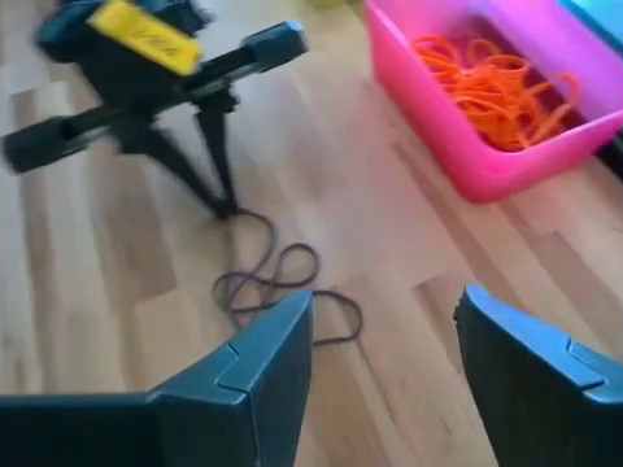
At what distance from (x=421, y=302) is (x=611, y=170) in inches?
7.29

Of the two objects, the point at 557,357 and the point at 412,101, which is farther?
the point at 412,101

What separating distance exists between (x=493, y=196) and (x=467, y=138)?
0.055m

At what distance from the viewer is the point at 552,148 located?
23.9 centimetres

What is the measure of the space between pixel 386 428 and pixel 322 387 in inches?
1.65

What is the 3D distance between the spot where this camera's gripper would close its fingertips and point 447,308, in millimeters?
167

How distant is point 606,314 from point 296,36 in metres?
0.257

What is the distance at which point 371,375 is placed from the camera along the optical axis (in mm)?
243

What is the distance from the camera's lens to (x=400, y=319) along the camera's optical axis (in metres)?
0.258

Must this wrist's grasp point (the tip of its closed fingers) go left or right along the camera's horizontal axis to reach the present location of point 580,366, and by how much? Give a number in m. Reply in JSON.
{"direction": "right", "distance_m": 0.021}

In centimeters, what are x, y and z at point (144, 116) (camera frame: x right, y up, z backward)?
(-9.5, 6.8, -25.3)

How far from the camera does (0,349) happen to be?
0.269 m

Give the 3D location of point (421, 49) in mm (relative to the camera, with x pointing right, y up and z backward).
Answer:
(95, 158, -355)

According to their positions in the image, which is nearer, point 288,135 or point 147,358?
point 147,358

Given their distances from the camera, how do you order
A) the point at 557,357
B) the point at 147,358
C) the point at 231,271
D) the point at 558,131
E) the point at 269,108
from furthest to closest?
the point at 269,108, the point at 558,131, the point at 231,271, the point at 147,358, the point at 557,357

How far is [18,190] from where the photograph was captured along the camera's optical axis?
32.7cm

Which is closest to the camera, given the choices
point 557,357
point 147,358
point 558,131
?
point 557,357

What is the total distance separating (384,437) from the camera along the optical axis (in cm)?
22.7

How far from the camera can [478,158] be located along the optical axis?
249mm

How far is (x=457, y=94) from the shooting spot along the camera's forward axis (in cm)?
30.9

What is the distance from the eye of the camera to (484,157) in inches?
9.46

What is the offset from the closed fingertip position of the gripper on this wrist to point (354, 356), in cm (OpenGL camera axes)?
(0.5, -5.4, -14.2)

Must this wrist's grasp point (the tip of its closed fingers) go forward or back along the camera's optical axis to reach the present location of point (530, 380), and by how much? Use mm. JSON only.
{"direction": "back", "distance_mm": 41}

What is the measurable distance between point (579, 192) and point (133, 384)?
1.061 feet

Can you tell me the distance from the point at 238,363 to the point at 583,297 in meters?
0.265

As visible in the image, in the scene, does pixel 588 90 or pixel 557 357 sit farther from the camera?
pixel 588 90

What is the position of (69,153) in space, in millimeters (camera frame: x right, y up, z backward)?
(-137, 46, -253)
